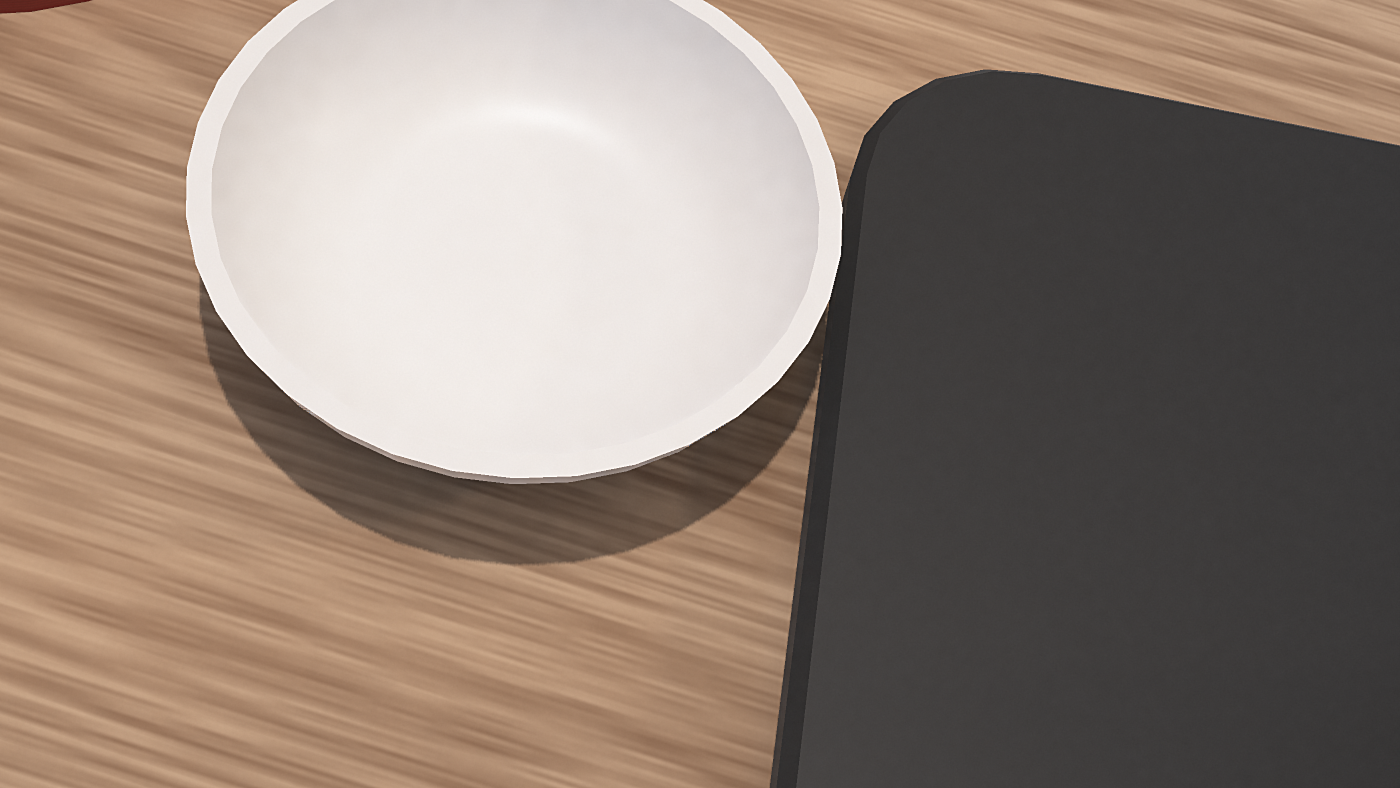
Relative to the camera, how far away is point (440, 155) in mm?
269

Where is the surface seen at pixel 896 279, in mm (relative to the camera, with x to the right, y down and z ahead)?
(26, -15, 262)

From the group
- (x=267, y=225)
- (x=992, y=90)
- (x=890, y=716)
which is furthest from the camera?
(x=992, y=90)

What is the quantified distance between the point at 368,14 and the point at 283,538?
0.07m

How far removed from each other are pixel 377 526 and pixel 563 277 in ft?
0.14

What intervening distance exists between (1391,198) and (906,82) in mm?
71

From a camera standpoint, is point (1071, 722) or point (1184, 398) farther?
point (1184, 398)

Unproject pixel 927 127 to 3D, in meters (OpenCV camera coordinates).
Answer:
(0.032, -0.037, 0.275)

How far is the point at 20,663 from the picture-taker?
229 millimetres

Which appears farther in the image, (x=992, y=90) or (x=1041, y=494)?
(x=992, y=90)

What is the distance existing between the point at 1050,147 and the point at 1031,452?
0.163 feet

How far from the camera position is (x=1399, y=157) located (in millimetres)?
285

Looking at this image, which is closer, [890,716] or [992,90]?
[890,716]

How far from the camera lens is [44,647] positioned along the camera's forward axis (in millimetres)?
231

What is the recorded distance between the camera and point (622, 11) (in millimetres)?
270

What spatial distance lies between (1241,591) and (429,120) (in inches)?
4.89

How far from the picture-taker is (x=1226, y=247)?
0.893ft

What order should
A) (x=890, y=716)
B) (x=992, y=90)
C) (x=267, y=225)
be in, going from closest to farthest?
(x=890, y=716), (x=267, y=225), (x=992, y=90)

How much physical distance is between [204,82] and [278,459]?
0.06 m

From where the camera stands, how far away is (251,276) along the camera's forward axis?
0.24 m

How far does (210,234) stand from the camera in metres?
0.24

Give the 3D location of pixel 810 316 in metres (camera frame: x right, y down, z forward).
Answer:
(0.014, -0.010, 0.244)

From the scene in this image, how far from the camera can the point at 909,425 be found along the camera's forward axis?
251 millimetres
